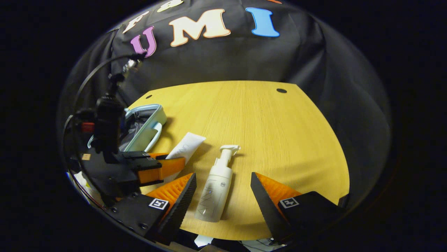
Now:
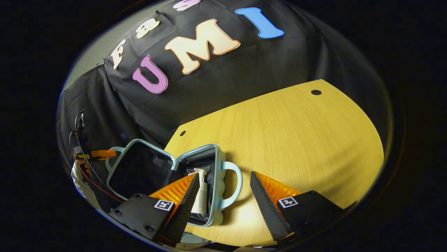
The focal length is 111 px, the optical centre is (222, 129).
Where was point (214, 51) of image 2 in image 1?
[204, 34]
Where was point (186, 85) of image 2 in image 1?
[168, 56]
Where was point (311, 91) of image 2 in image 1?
[277, 89]
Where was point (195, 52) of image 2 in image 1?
[189, 31]
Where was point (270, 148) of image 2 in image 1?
[210, 118]
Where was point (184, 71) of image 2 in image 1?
[172, 44]
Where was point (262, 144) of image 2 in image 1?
[205, 114]
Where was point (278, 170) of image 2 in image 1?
[207, 138]
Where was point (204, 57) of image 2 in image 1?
[194, 37]
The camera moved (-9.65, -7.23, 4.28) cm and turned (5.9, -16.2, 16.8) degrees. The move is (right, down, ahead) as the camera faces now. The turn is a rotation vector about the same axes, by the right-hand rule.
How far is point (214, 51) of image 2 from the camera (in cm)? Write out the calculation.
In image 1: (204, 34)
Lens distortion: too large to triangulate
Depth by eye ≈ 43.6 cm
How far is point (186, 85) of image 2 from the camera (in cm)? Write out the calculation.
In image 1: (168, 56)
Lens distortion: too large to triangulate
Depth by eye ≈ 59.4 cm
